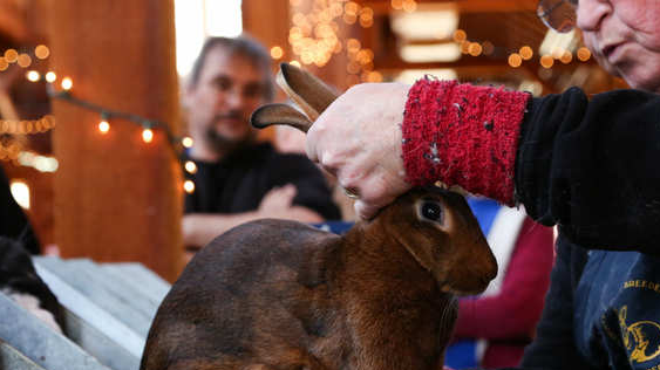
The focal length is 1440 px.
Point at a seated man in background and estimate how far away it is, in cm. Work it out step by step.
Pixel: (239, 152)
Endpoints: (216, 38), (258, 218)
Size in pixels = sqrt((258 - 216)**2 + (218 - 38)**2) = 185 px
Real size ~ 41.0 cm
Depth = focal length * real size / size in pixels = 1440 * 41.0 / 185 = 319.1 cm
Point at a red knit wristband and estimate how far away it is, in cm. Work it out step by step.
Pixel: (462, 136)
Endpoints: (405, 112), (515, 157)
Size in pixels = sqrt((515 - 405)**2 + (157 - 112)**2) = 119 px
Real size ~ 11.8 cm
Depth = focal length * real size / size in pixels = 1440 * 11.8 / 119 = 142.8 cm
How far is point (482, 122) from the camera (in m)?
1.425
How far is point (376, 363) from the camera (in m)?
1.605
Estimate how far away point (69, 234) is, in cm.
279.4
